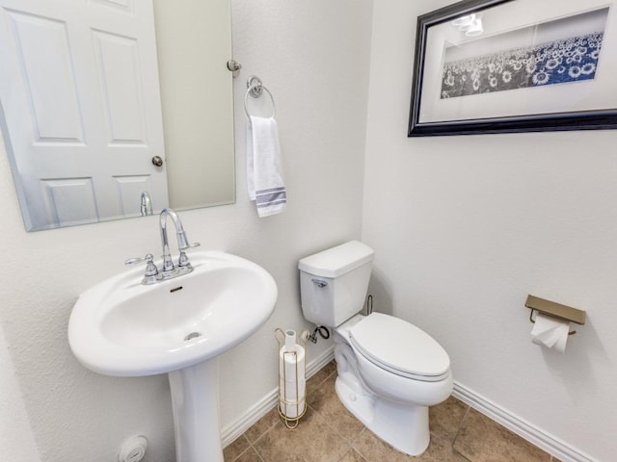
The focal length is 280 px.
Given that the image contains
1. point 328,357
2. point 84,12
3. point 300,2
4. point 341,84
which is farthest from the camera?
point 328,357

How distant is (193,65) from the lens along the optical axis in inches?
35.5

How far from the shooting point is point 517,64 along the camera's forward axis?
1.08 metres

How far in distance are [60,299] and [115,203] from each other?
11.3 inches

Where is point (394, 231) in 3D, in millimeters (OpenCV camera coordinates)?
(487, 3, 1588)

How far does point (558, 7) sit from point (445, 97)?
42cm

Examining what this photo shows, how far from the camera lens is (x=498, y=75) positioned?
112cm

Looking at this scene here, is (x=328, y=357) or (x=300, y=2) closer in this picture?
(x=300, y=2)

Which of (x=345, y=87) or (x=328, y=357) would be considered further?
(x=328, y=357)

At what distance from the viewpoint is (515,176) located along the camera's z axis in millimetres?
1146

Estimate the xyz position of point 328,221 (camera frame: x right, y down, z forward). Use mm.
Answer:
(105, -49, 1491)

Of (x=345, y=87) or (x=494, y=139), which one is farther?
(x=345, y=87)

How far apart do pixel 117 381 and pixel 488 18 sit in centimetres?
186

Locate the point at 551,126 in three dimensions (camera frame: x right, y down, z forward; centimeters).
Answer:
(89, -38, 103)

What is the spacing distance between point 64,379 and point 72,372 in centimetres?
2

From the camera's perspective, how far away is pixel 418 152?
1422mm

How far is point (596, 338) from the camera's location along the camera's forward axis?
1.04 m

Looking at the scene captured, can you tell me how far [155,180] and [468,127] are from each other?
1.25 meters

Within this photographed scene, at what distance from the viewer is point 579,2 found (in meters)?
0.93

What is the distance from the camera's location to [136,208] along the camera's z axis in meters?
0.84

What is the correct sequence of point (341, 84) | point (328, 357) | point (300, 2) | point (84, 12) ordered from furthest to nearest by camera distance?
point (328, 357)
point (341, 84)
point (300, 2)
point (84, 12)

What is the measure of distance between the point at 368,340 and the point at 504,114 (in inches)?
42.8

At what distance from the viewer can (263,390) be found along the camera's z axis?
4.44 ft
